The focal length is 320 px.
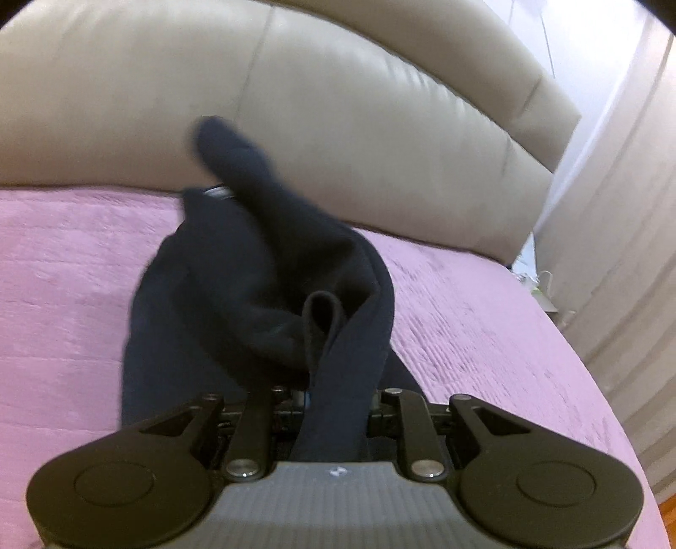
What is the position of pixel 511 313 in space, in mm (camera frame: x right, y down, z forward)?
(397, 43, 642)

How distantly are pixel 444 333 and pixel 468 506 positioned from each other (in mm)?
446

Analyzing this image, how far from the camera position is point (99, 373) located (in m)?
0.199

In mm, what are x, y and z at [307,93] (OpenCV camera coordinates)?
(-43, -286, 379)

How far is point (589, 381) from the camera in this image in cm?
59.7

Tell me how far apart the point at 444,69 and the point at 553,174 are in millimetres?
517

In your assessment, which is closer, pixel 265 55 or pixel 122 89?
pixel 122 89

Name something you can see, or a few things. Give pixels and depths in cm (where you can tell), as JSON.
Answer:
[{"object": "large dark navy garment", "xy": [262, 296]}, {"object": "beige padded headboard", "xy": [359, 127], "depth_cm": 44.3}, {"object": "pink bedspread", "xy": [64, 270]}]

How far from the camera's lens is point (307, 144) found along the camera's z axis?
430mm

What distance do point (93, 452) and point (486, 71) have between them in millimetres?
749

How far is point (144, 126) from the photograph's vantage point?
312 millimetres

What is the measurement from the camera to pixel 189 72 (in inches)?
11.62

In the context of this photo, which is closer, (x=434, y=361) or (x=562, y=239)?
(x=434, y=361)

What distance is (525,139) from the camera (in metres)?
0.623

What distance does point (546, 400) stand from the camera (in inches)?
17.91

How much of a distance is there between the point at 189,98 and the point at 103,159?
14.5cm

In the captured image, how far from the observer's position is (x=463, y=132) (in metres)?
0.527

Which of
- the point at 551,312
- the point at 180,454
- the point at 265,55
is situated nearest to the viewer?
the point at 180,454
